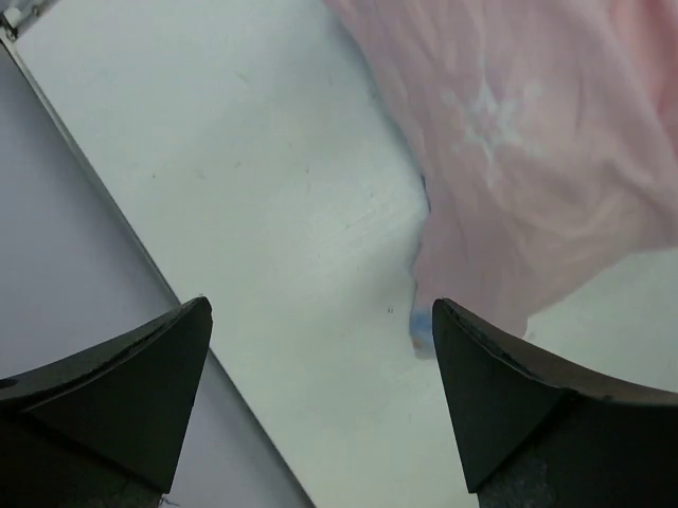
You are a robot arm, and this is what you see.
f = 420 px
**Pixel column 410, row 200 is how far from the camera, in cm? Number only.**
39.4

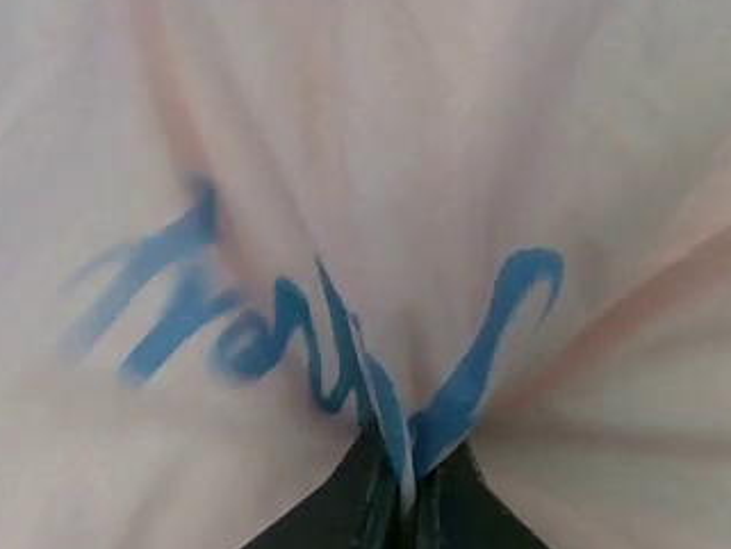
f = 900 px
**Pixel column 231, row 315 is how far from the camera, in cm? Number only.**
22.8

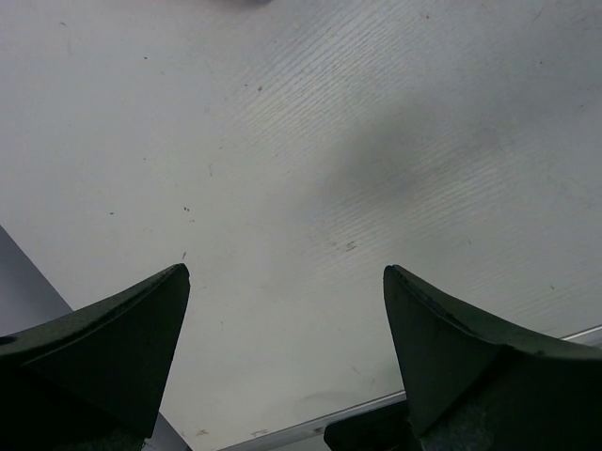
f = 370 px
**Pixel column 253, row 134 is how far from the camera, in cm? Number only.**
26.2

